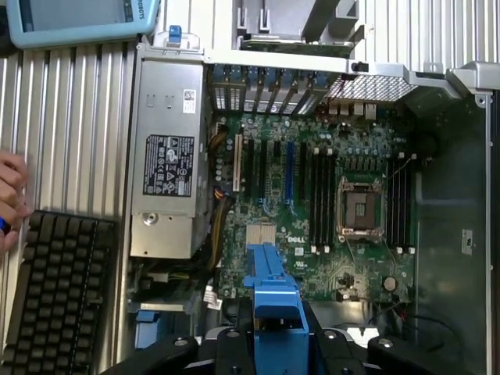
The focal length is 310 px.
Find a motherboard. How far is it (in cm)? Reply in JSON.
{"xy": [320, 183], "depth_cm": 47.9}
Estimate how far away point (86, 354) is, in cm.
43.5
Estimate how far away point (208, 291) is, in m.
0.406
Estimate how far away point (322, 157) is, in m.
0.481
